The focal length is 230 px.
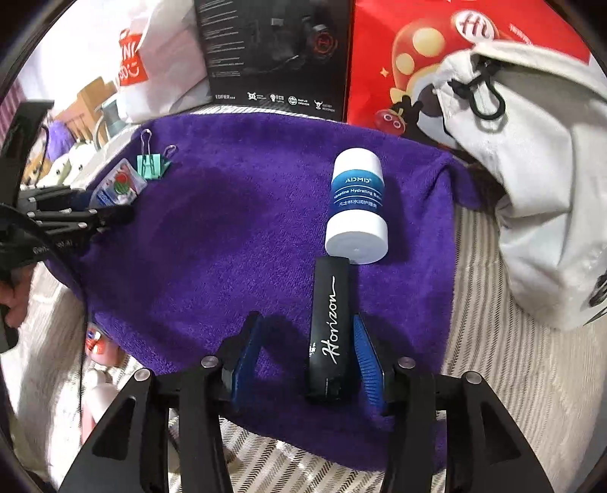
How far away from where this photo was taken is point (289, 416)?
0.099 m

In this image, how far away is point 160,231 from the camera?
0.530 ft

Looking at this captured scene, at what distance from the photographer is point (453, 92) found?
0.107 meters

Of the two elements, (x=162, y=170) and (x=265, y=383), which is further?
(x=162, y=170)

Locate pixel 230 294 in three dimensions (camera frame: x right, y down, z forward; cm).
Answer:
(-4.8, 2.2, 13.6)

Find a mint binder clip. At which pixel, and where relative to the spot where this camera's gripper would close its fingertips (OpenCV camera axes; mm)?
[150,165], offset (-166, -133, 59)

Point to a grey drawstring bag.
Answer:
(531,171)

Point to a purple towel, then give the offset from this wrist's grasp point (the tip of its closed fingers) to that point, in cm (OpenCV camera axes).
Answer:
(227, 235), offset (-5.8, -5.2, 2.8)

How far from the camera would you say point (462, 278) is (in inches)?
5.61

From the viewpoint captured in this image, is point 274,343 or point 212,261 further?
point 212,261

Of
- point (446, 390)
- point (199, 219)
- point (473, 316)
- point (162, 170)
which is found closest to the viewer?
point (446, 390)

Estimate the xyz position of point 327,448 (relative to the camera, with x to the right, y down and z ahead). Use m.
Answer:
(0.010, 0.097, 0.089)

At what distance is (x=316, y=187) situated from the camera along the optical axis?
0.175 metres

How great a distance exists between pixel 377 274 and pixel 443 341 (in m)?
0.061

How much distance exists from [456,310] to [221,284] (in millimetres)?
156

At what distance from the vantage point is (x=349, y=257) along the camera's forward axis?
0.444ft

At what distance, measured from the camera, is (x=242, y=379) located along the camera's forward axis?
0.239 ft

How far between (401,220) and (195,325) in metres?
0.156

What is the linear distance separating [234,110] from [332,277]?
290 millimetres

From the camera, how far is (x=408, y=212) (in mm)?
160
